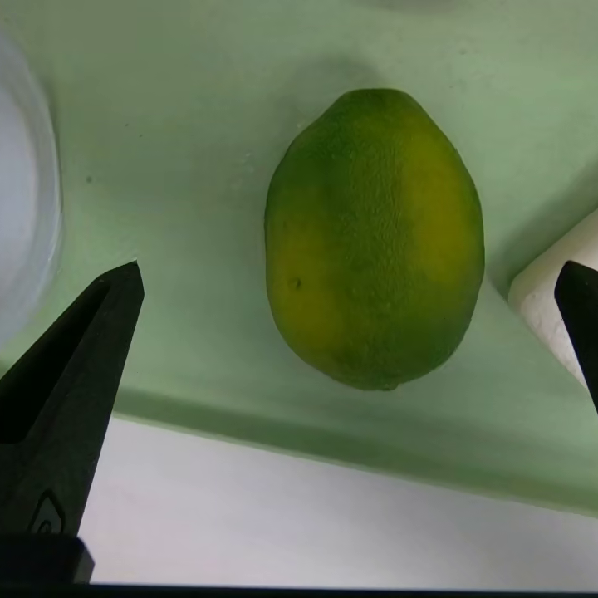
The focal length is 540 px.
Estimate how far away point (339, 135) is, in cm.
13.3
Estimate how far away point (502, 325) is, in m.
0.195
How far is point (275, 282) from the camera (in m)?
0.146
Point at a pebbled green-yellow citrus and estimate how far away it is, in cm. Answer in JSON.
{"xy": [372, 218], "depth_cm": 12.8}
